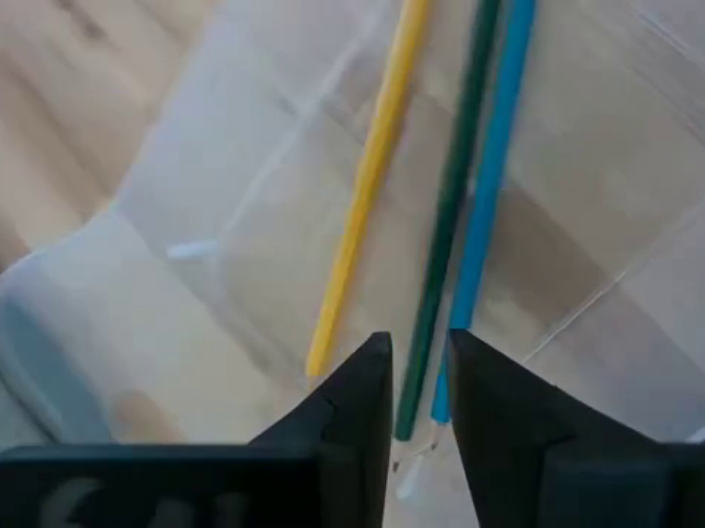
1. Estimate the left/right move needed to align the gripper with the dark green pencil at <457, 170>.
right: 0.02 metres
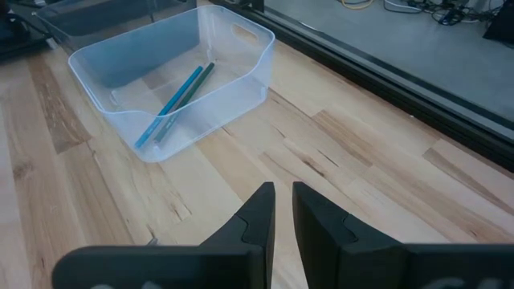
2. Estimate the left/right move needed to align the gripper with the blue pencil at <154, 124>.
left: 0.11 metres
